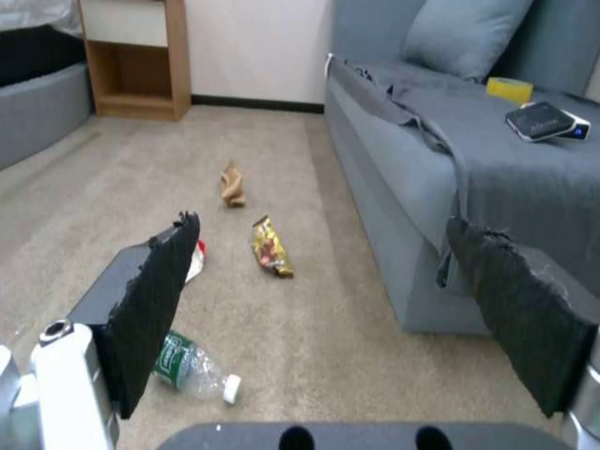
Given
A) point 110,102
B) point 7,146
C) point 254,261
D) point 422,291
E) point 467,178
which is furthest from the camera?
point 110,102

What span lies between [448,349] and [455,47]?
938 millimetres

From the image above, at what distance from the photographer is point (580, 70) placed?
992mm

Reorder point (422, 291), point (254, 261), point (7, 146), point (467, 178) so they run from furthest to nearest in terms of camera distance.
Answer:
point (7, 146), point (254, 261), point (422, 291), point (467, 178)

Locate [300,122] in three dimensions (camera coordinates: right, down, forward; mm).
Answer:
(-6, -449, 1752)

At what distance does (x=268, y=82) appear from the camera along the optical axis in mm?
1850

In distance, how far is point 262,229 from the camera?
0.853 metres

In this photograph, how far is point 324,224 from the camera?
0.946 meters

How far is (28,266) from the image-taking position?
0.695m

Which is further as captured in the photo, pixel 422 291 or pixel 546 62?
pixel 546 62

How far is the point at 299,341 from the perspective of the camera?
60.6 centimetres

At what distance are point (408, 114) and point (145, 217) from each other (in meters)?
0.738

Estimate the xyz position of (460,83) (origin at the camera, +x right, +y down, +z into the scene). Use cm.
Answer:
(53.3, -35.9, 101.6)

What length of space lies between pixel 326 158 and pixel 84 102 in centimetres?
118.0

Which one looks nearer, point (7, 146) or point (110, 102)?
point (7, 146)

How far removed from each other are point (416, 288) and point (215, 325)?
1.324ft

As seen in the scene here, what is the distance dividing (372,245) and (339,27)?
1.164 meters

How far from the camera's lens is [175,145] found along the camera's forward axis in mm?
1332

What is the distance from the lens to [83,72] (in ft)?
4.732

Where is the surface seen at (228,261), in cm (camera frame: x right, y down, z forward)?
(-18.5, 6.7, 77.2)

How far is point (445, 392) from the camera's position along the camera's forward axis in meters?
0.547

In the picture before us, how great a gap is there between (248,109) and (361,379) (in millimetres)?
1567
